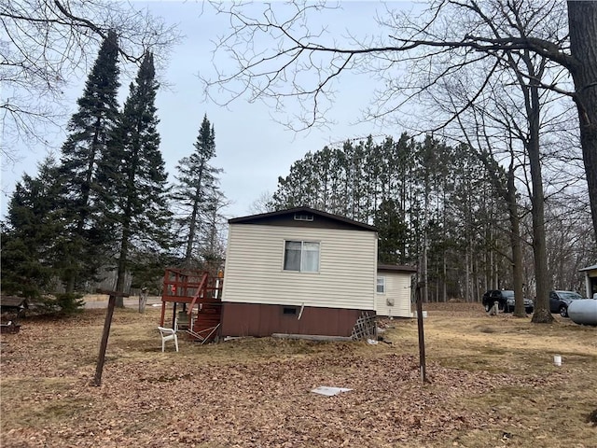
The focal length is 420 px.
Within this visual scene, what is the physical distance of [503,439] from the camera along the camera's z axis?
4152 millimetres

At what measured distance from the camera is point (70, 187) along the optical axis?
66.7 feet

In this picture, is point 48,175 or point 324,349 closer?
point 324,349

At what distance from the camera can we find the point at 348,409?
536 cm

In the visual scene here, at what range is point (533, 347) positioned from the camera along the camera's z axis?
10.8 meters

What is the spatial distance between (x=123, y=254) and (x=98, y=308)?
3.20 metres

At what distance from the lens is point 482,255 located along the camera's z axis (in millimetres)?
34938

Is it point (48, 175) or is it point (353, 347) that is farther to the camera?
point (48, 175)

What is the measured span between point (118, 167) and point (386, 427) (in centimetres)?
2127

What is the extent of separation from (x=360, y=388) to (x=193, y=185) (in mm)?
26698

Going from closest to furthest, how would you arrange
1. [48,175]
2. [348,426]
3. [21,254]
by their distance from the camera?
[348,426]
[21,254]
[48,175]

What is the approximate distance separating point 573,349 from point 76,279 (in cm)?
1969

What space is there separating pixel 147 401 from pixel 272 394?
1778 millimetres

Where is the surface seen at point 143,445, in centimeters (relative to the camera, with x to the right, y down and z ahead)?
(-155, 221, 416)

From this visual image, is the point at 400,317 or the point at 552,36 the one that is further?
the point at 400,317

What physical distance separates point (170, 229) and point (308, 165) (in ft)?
54.2

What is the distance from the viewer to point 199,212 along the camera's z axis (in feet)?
101

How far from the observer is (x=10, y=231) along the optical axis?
16.5 meters

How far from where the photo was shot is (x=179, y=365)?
854cm

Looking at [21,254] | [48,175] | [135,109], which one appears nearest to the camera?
[21,254]

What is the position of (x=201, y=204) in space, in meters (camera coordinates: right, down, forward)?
(-7.26, -1.42, 30.98)

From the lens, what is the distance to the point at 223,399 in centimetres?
595

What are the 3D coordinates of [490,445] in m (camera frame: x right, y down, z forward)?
(1.85, 2.14, 4.01)
